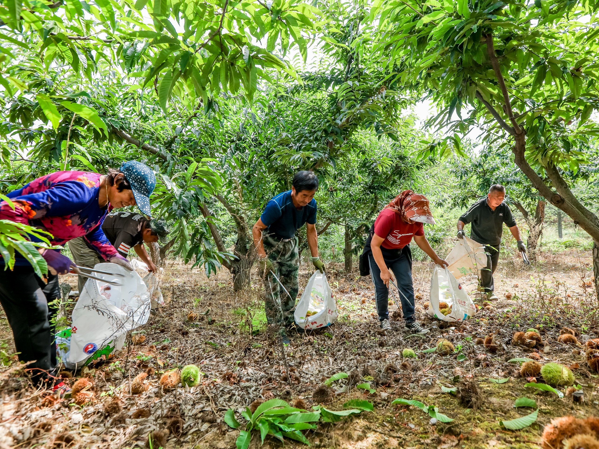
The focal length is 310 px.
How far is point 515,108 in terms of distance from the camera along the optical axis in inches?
99.9

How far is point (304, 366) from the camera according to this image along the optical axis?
7.40 ft

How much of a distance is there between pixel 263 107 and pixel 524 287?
17.2ft

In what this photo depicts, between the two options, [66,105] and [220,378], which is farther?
[220,378]

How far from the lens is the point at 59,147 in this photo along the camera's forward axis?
2.81m

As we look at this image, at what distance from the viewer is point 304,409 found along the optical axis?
1.58m

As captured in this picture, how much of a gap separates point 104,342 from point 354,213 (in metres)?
5.34

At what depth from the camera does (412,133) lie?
6.37 m

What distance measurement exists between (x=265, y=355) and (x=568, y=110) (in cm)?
293

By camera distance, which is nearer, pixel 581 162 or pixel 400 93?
pixel 581 162

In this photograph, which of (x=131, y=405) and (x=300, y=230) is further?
(x=300, y=230)

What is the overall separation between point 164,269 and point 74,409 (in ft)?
6.90

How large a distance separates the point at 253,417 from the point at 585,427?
132 cm

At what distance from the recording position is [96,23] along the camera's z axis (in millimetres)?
1998

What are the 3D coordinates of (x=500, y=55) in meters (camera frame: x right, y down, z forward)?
(1.30, -1.09, 1.90)

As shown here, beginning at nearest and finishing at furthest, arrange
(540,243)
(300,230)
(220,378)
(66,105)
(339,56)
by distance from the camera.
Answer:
(66,105), (220,378), (339,56), (300,230), (540,243)

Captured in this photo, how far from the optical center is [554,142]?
8.36 feet

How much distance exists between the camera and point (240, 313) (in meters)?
2.85

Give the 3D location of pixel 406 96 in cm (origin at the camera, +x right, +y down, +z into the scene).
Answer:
(142, -170, 397)

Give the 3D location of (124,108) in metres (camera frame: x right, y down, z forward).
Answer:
(-2.22, -1.48, 3.97)

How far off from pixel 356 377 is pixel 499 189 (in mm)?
3161

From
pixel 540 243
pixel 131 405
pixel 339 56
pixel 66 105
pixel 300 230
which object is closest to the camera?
pixel 66 105

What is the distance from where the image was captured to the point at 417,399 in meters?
1.66
